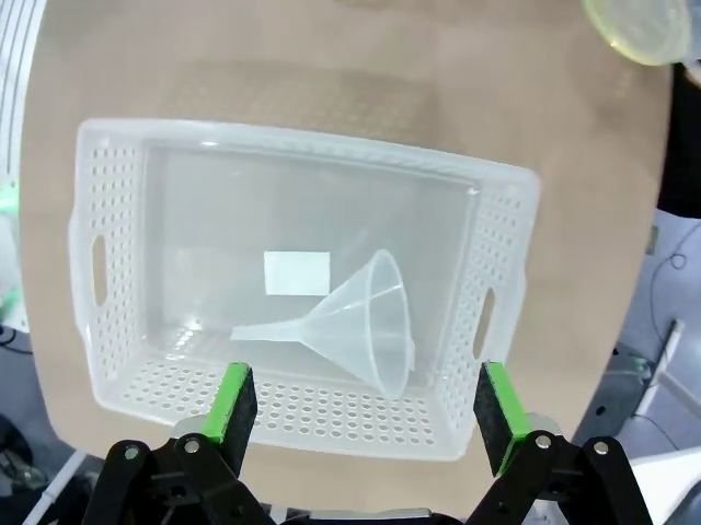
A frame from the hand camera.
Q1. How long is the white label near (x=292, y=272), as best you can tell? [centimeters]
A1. It's 5.0 cm long.

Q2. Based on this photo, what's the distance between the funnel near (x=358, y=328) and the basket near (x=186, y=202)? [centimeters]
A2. 16.7 cm

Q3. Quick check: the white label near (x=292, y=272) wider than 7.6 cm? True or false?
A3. false

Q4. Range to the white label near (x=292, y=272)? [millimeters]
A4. It's 305 mm away.

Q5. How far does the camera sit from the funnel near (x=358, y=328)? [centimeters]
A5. About 30.9 cm.

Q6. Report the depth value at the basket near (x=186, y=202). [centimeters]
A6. About 28.9 cm from the camera.

